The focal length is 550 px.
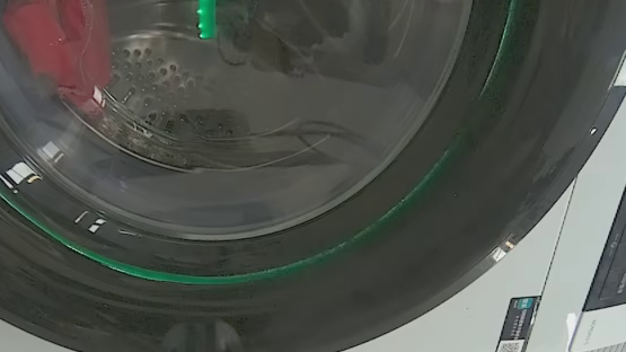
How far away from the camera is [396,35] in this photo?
1.294ft

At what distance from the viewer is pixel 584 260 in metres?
0.417

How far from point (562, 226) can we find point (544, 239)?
0.014 m

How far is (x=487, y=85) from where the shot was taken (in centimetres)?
37.2

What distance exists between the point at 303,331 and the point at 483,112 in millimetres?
185

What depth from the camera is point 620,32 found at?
339mm

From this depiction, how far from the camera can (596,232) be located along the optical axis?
41.3 cm

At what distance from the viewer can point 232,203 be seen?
1.375ft

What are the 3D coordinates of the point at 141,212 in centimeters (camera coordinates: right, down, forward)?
(-12.8, 2.6, 40.4)

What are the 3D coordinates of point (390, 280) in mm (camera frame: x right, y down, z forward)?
(54, 74, 398)

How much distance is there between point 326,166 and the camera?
0.424m

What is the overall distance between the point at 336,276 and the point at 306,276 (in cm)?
2.2

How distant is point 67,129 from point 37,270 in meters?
0.109

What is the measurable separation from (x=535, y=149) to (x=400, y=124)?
0.278 ft

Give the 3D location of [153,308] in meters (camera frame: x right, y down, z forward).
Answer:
(-0.115, 0.096, 0.385)

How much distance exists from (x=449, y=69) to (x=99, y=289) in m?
0.278

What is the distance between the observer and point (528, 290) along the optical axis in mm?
423

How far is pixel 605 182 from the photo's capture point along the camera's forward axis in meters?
0.404
